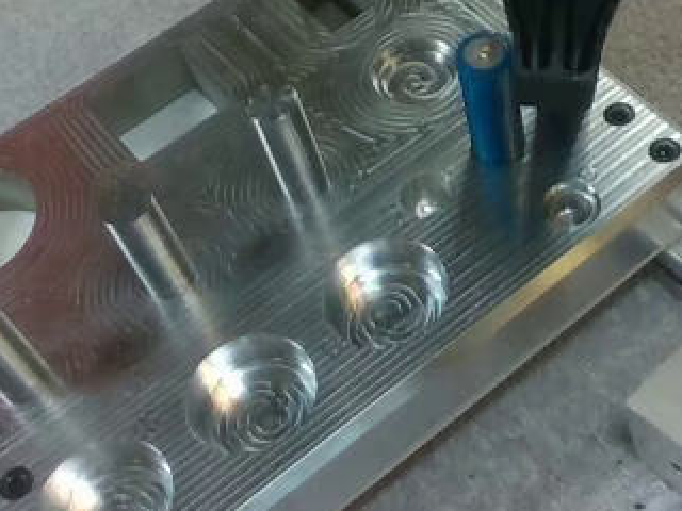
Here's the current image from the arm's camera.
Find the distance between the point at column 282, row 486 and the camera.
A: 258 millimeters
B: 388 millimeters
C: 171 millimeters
B
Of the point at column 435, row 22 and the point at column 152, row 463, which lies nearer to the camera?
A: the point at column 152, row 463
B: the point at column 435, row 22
A
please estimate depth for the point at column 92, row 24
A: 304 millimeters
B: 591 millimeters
B
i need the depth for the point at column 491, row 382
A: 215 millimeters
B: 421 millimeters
B
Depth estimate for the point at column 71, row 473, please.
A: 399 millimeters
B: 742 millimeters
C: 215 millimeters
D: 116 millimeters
A
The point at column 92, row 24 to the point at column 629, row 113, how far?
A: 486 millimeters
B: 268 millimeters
B
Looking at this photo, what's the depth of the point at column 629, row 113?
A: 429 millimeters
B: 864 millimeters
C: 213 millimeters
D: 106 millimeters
A
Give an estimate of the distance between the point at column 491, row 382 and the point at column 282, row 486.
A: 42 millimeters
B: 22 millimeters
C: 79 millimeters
C
